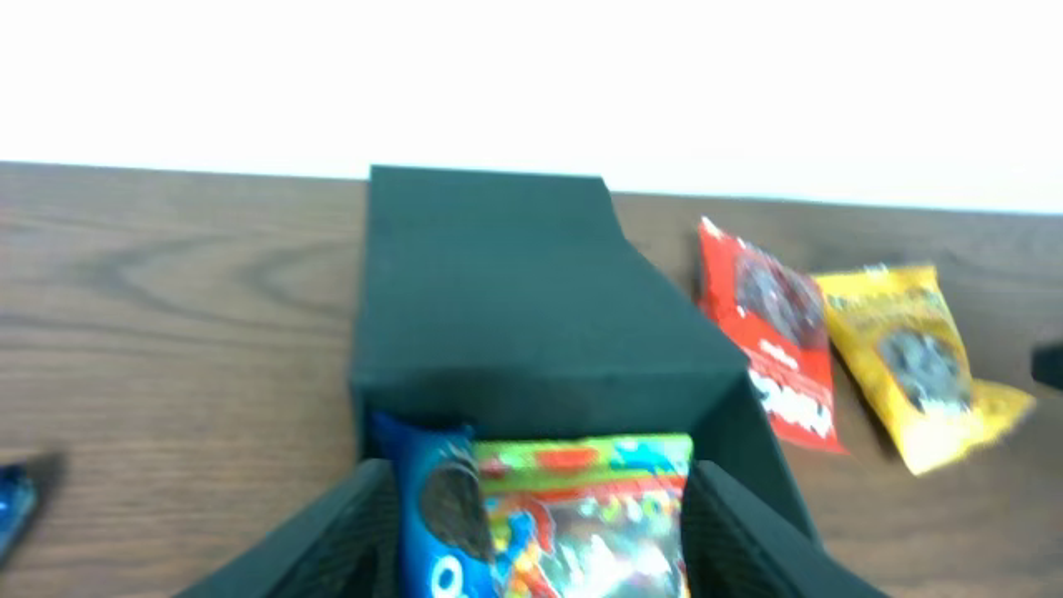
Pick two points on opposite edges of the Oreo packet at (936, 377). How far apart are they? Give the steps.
Real size ≈ 15.3 cm
Opposite edges: (871, 268), (977, 445)
Apparent size = √((977 - 871)² + (445 - 268)²) = 206 px
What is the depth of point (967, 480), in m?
0.362
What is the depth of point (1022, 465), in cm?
38.0
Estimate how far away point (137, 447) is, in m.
0.270
